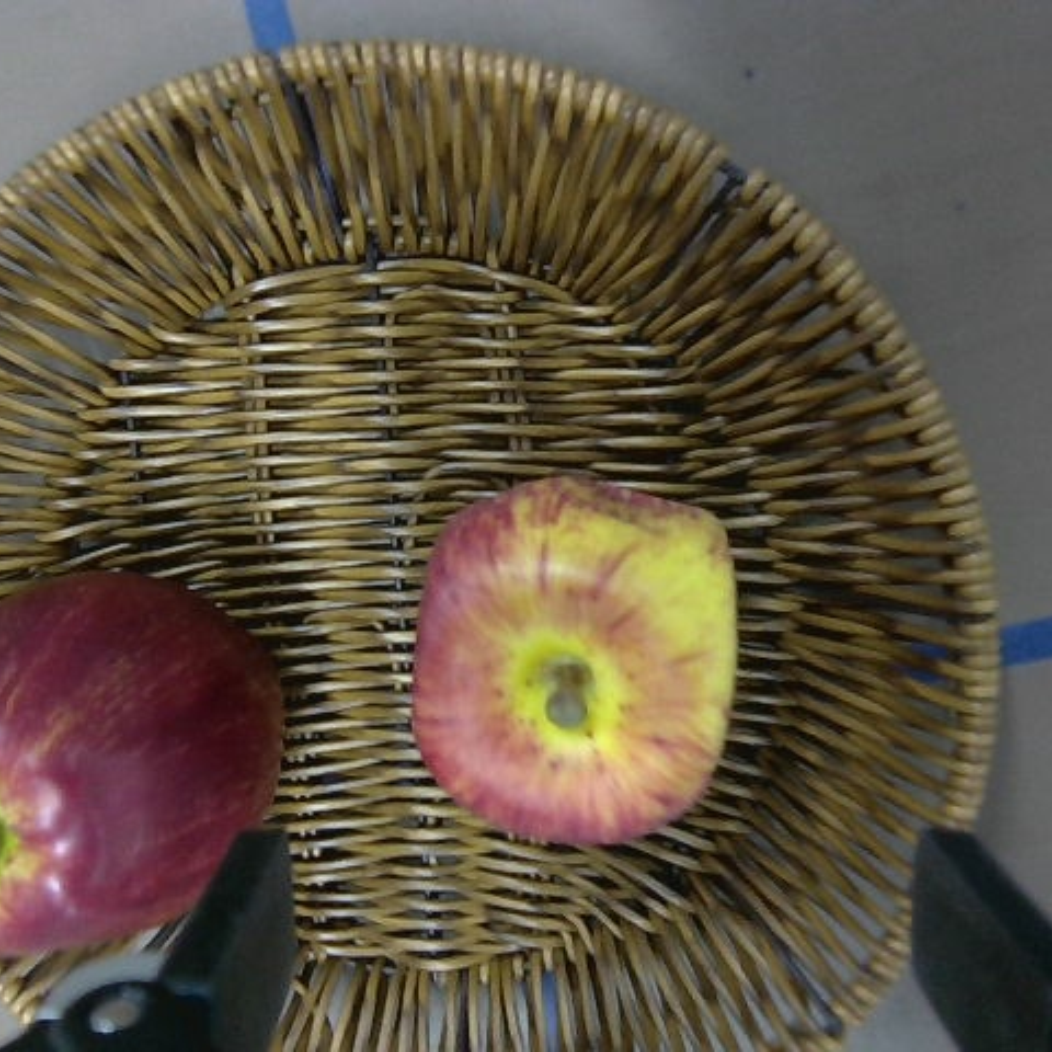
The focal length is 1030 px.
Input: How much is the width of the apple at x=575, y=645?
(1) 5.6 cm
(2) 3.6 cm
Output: 1
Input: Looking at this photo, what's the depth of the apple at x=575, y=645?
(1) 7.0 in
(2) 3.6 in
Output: 1
